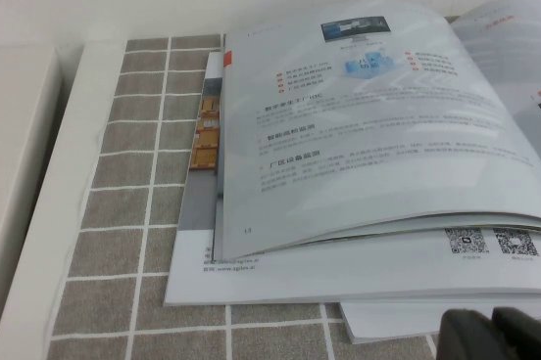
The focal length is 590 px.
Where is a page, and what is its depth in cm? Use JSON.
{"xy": [363, 119], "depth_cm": 39.0}
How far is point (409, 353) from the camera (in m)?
0.288
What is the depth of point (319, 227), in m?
0.329
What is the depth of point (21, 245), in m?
0.386
